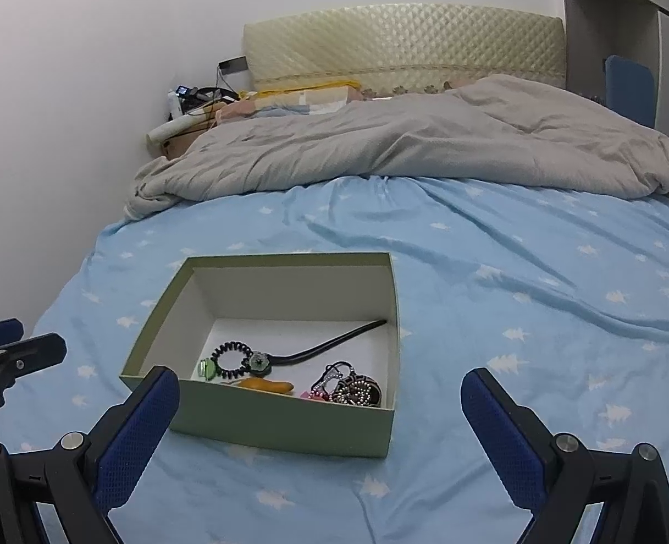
**Estimate the true distance between the box seen at (287, 428) and the surface at (179, 42).
(A) 214.3 centimetres
(B) 460.8 centimetres**
(A)

**Estimate the true distance between the surface at (101, 87) and the surface at (67, 285).
(A) 103.1 centimetres
(B) 47.8 centimetres**
(A)

**Estimate the true distance between the surface at (267, 224) and the surface at (231, 314).
(A) 24.9 centimetres
(B) 51.2 centimetres
(C) 105.3 centimetres**
(A)

